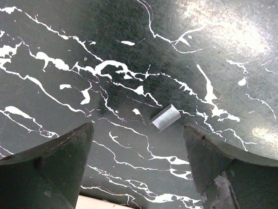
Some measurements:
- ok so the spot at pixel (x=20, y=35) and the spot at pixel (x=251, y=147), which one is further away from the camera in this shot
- the spot at pixel (x=251, y=147)
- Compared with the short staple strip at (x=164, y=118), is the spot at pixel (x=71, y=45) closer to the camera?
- yes
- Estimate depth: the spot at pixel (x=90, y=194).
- 0.216 m
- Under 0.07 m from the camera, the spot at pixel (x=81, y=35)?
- no
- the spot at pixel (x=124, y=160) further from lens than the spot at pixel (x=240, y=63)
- yes
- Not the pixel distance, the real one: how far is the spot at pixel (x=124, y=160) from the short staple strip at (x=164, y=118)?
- 0.069 m
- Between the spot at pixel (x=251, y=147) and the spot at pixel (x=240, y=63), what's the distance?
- 0.084 m
